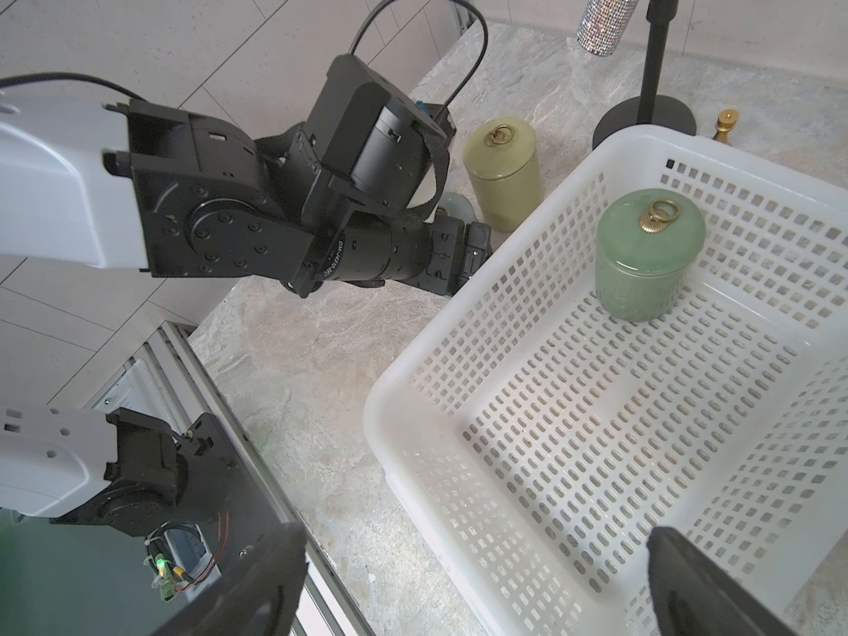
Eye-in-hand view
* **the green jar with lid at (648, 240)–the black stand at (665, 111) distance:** 9.7 in
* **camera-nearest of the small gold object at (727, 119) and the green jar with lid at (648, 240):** the green jar with lid
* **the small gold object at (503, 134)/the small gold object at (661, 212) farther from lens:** the small gold object at (503, 134)
